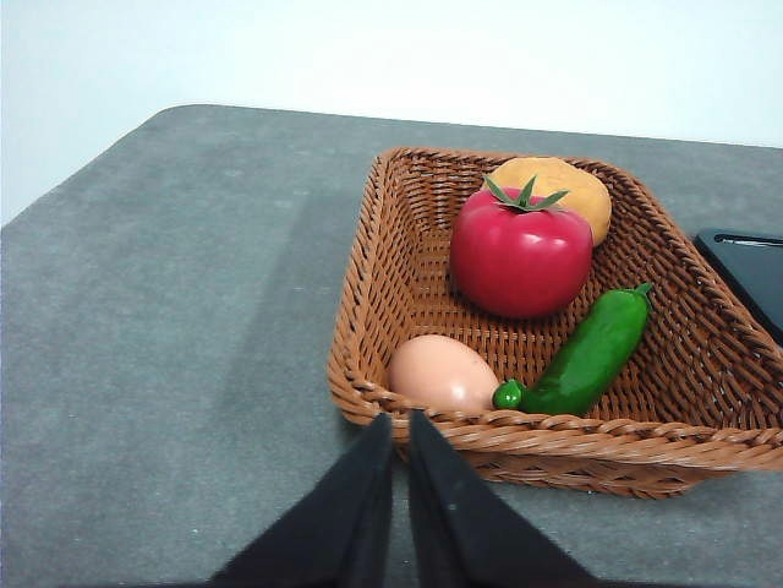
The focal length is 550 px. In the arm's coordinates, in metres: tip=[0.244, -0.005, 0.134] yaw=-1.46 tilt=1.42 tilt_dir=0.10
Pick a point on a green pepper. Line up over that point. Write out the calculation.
Green pepper: at (587, 352)
Spot straight below the gripper: below the image
Offset right in the image: about 0.094 m
Offset up in the image: about 0.133 m
Image right, in the arm's axes = (cos(yaw), sin(yaw)) = (cos(-1.46), sin(-1.46)) = (0.111, -0.994)
Image up, in the arm's axes = (-sin(yaw), cos(yaw)) = (0.994, 0.111)
Move = offset right * image right + offset up * image up = 0.094 * (0.111, -0.994) + 0.133 * (0.994, 0.111) = (0.143, -0.079) m
Goal = tip + move = (0.244, -0.005) + (0.143, -0.079) = (0.387, -0.084) m
Length of the move = sqrt(0.143^2 + (-0.079)^2) = 0.163 m
Lined up already (within 0.02 m)? 0.163 >= 0.02, so no
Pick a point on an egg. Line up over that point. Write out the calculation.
Egg: at (442, 374)
Spot straight below the gripper: below the image
Offset right in the image: about 0.019 m
Offset up in the image: about 0.100 m
Image right, in the arm's axes = (cos(yaw), sin(yaw)) = (cos(-1.46), sin(-1.46)) = (0.111, -0.994)
Image up, in the arm's axes = (-sin(yaw), cos(yaw)) = (0.994, 0.111)
Move = offset right * image right + offset up * image up = 0.019 * (0.111, -0.994) + 0.100 * (0.994, 0.111) = (0.102, -0.008) m
Goal = tip + move = (0.244, -0.005) + (0.102, -0.008) = (0.346, -0.013) m
Length of the move = sqrt(0.102^2 + (-0.008)^2) = 0.102 m
Lined up already (within 0.02 m)? 0.102 >= 0.02, so no
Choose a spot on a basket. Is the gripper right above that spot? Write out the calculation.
Basket: at (368, 295)
Spot straight below the gripper: below the image
Offset right in the image: about -0.015 m
Offset up in the image: about 0.138 m
Image right, in the arm's axes = (cos(yaw), sin(yaw)) = (cos(-1.46), sin(-1.46)) = (0.111, -0.994)
Image up, in the arm's axes = (-sin(yaw), cos(yaw)) = (0.994, 0.111)
Move = offset right * image right + offset up * image up = -0.015 * (0.111, -0.994) + 0.138 * (0.994, 0.111) = (0.136, 0.030) m
Goal = tip + move = (0.244, -0.005) + (0.136, 0.030) = (0.380, 0.025) m
Length of the move = sqrt(0.136^2 + 0.030^2) = 0.139 m
Lined up (within 0.02 m)? 0.139 >= 0.02, so no
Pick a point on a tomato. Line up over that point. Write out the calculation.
Tomato: at (521, 254)
Spot straight below the gripper: below the image
Offset right in the image: about 0.065 m
Offset up in the image: about 0.174 m
Image right, in the arm's axes = (cos(yaw), sin(yaw)) = (cos(-1.46), sin(-1.46)) = (0.111, -0.994)
Image up, in the arm's axes = (-sin(yaw), cos(yaw)) = (0.994, 0.111)
Move = offset right * image right + offset up * image up = 0.065 * (0.111, -0.994) + 0.174 * (0.994, 0.111) = (0.180, -0.045) m
Goal = tip + move = (0.244, -0.005) + (0.180, -0.045) = (0.424, -0.050) m
Length of the move = sqrt(0.180^2 + (-0.045)^2) = 0.186 m
Lined up already (within 0.02 m)? 0.186 >= 0.02, so no
